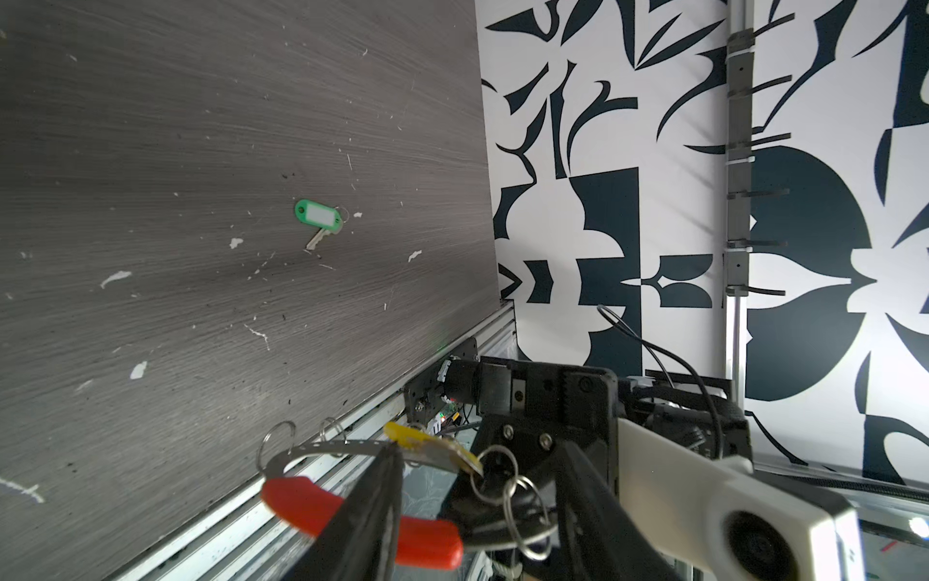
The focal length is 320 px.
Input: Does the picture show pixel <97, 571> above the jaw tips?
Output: no
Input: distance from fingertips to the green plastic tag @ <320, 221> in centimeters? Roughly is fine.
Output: approximately 31 centimeters
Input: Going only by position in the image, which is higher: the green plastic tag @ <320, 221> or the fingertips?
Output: the green plastic tag @ <320, 221>
